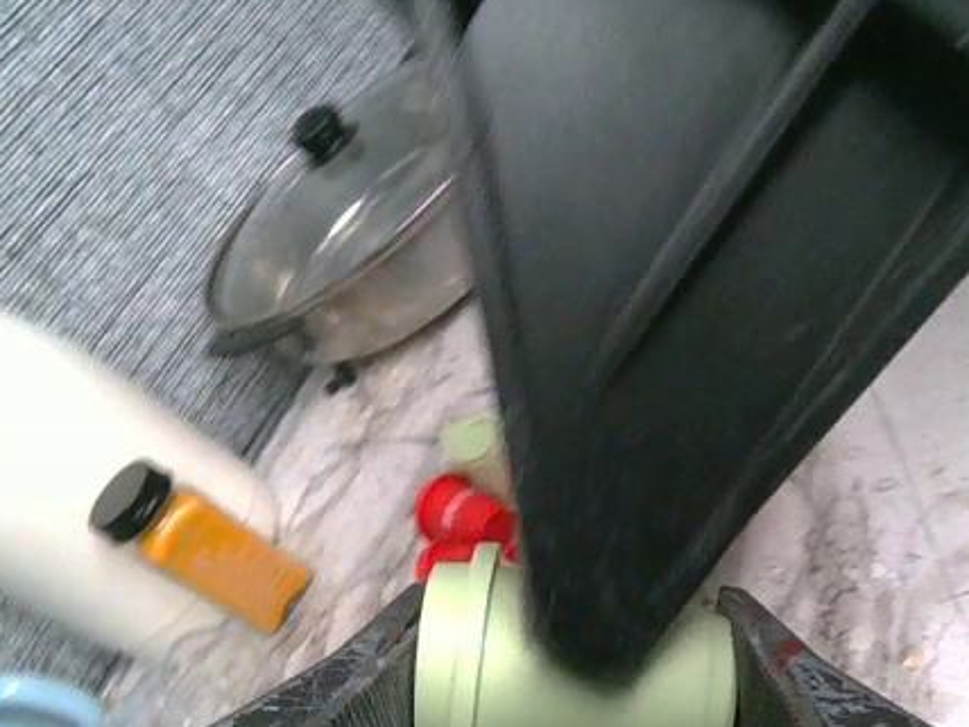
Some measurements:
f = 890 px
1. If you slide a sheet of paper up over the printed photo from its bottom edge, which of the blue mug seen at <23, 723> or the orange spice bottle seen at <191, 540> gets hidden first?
The blue mug.
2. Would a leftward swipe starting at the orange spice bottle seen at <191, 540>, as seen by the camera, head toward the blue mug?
Yes.
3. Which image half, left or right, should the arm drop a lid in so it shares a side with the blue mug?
Left.
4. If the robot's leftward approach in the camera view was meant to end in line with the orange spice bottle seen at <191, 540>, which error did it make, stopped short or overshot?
Stopped short.
